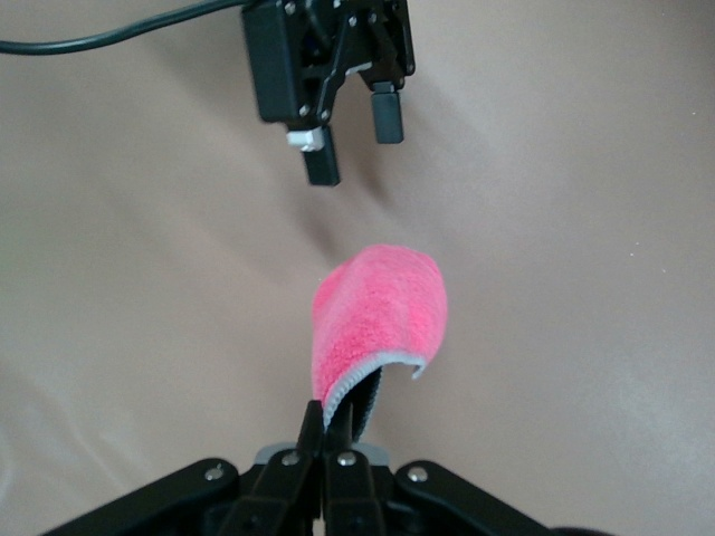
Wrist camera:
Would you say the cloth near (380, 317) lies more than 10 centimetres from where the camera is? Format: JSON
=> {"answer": true}
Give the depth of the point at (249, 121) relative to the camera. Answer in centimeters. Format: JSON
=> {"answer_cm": 48.9}
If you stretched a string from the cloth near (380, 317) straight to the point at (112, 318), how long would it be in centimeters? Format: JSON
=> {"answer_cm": 42.1}
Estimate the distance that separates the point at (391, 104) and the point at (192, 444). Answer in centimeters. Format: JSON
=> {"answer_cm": 44.9}
